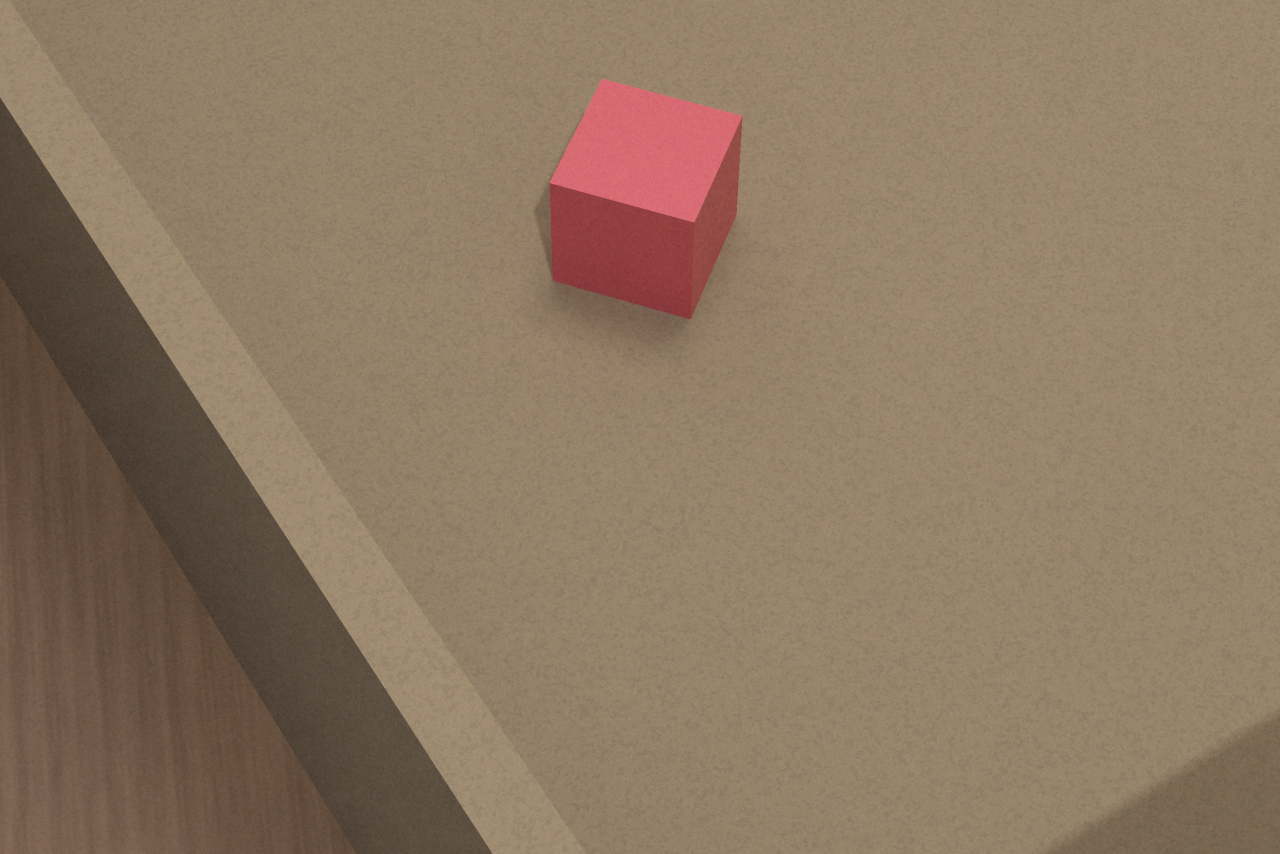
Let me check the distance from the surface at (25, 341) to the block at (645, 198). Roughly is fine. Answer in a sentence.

The estimated distance from the block at (645, 198) to the surface at (25, 341) is 104 mm.

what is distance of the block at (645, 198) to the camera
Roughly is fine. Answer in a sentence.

In this image, the depth of the block at (645, 198) is roughly 385 mm.

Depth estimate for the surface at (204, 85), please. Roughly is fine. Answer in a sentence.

From the viewpoint of this photo, the surface at (204, 85) is 431 mm away.

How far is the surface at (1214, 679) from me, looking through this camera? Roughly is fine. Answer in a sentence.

The surface at (1214, 679) has a depth from the camera of 363 mm.

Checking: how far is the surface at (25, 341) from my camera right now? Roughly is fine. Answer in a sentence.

The camera is separated from the surface at (25, 341) by 401 mm.

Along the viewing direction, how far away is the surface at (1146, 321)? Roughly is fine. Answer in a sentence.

From the lens, the surface at (1146, 321) is about 402 mm away.

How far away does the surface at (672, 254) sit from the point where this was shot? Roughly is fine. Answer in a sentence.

Measured from the camera, the surface at (672, 254) is 390 mm away.

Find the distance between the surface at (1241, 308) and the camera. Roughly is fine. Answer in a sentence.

The estimated depth of the surface at (1241, 308) from the camera is 404 mm.

